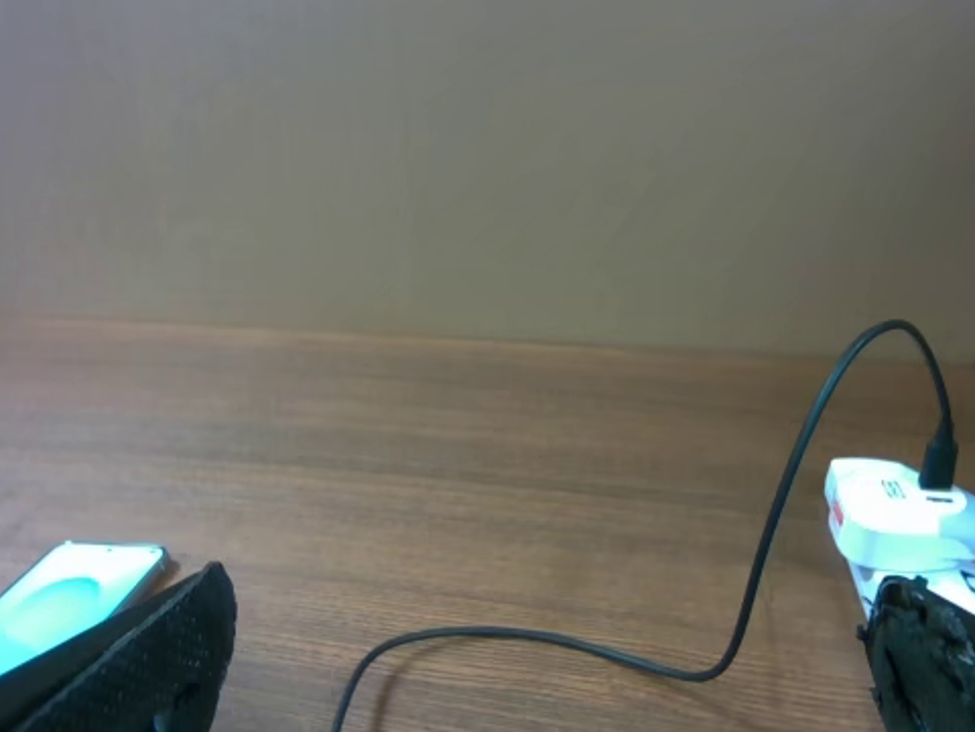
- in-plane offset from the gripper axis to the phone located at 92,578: Left: 245 millimetres, down: 176 millimetres.
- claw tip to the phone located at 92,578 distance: 359 millimetres.
